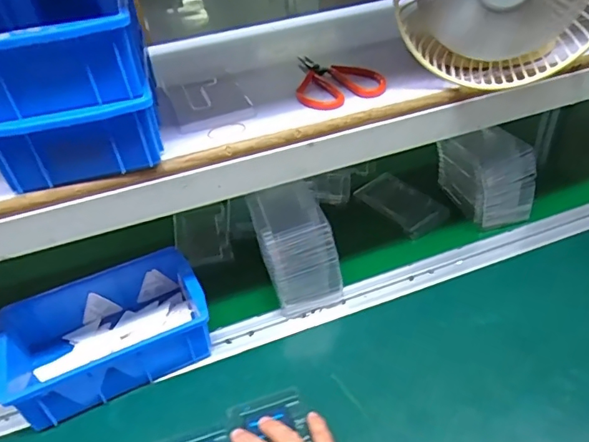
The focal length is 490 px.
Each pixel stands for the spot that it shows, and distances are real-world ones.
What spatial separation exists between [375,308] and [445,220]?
185mm

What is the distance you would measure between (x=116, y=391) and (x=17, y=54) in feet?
1.084

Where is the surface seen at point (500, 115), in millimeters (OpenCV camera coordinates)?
(223, -115, 530)

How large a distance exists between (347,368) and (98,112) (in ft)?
1.108

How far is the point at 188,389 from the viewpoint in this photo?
19.88 inches

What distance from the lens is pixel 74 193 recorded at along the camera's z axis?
0.420 m

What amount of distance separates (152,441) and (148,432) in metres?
0.012

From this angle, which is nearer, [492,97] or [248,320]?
[492,97]

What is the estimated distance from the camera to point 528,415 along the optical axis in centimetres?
47.2

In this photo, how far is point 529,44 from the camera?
0.500 m

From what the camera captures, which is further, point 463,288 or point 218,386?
point 463,288

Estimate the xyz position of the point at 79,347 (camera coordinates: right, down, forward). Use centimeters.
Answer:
(-24.0, 14.1, 56.0)

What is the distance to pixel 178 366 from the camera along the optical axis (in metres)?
0.530

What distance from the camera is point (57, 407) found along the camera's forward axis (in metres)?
0.482

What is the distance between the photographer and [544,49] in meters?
0.495

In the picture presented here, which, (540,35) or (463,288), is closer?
(540,35)

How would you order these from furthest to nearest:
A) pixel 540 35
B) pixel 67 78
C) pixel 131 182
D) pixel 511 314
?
pixel 511 314 > pixel 540 35 > pixel 131 182 > pixel 67 78

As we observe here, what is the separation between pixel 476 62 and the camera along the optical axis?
0.504 m

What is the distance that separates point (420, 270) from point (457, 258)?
0.052m

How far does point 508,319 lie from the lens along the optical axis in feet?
1.813

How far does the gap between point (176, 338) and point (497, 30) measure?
0.443 m

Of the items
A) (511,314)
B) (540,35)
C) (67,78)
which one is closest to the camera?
(67,78)

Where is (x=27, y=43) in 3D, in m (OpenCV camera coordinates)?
(-0.179, -0.119, 0.337)
